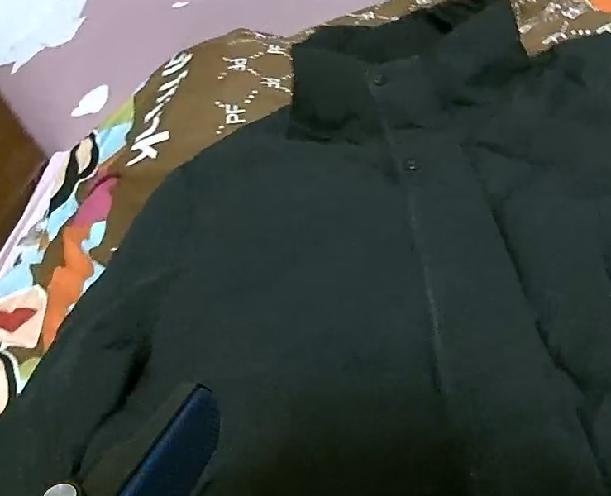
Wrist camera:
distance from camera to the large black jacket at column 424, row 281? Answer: It's 0.273 metres away.
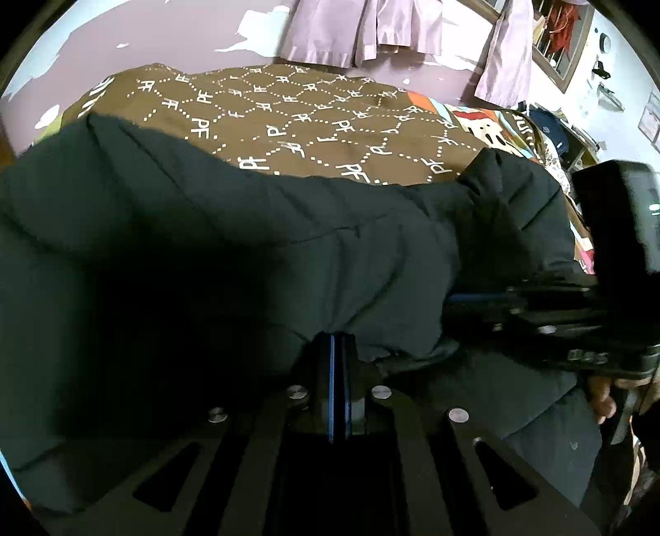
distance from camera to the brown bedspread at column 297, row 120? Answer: It's 0.328 metres away.
